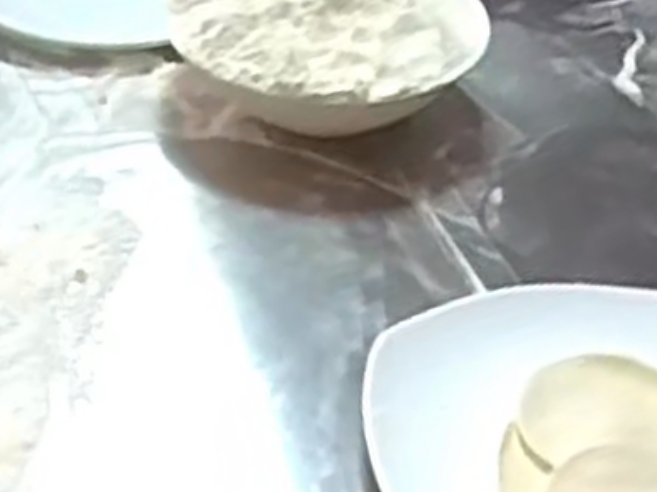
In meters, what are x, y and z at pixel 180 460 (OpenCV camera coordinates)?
(-0.058, 0.084, 0.514)

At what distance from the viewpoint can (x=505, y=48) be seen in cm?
77.4

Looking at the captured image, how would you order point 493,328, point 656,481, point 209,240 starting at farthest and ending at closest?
point 209,240 → point 493,328 → point 656,481

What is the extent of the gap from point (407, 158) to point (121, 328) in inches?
7.70

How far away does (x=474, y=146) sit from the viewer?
2.287 feet

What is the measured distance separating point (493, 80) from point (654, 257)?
16.2 cm

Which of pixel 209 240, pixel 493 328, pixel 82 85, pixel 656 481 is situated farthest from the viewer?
pixel 82 85

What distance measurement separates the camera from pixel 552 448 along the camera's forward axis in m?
0.515

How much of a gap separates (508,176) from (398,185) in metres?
0.059

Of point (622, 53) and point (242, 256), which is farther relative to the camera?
point (622, 53)

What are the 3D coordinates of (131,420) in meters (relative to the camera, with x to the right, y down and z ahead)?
(-0.080, 0.070, 0.530)

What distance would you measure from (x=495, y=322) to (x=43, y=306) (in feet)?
0.652

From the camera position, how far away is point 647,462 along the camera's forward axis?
0.512m

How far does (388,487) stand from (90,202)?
228 mm

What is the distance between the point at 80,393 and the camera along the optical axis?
0.539 meters

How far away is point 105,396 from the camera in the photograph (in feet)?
1.767

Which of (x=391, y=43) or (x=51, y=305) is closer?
(x=51, y=305)

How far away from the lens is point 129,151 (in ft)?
2.215

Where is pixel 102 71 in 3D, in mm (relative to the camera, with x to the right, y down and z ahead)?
(-129, -99, 730)

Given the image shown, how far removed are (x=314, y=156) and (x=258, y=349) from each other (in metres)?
0.152

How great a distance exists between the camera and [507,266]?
626mm

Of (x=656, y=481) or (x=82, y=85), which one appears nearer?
(x=656, y=481)

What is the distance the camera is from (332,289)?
0.597 m
